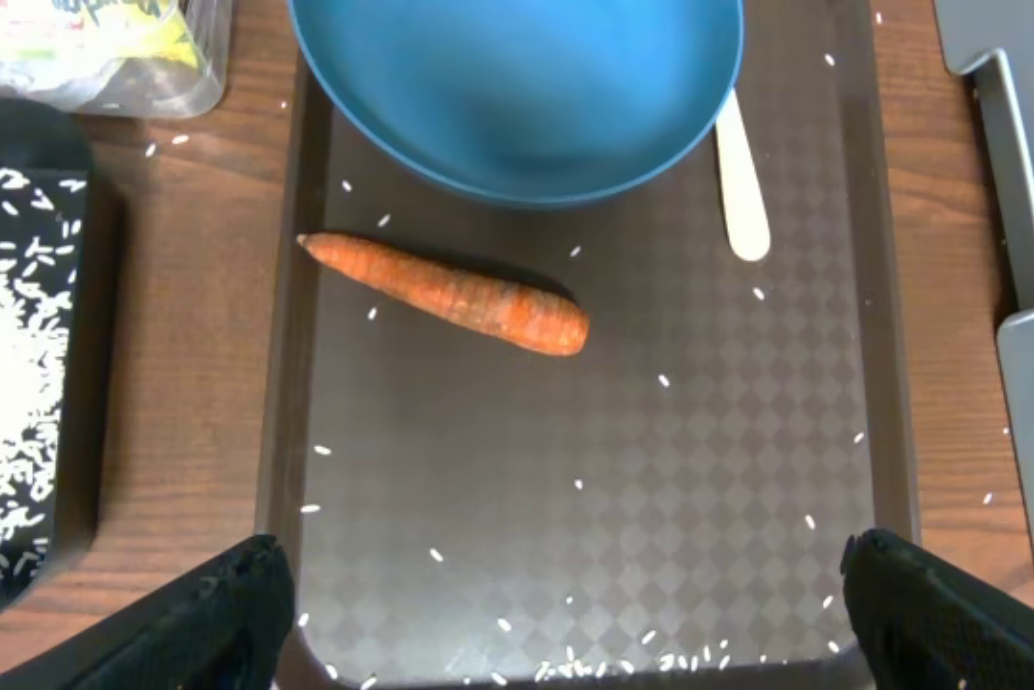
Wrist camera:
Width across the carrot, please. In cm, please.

It's about 2.1 cm across.

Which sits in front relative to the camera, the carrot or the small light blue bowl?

That would be the carrot.

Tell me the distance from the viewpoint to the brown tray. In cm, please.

The camera is 28.0 cm from the brown tray.

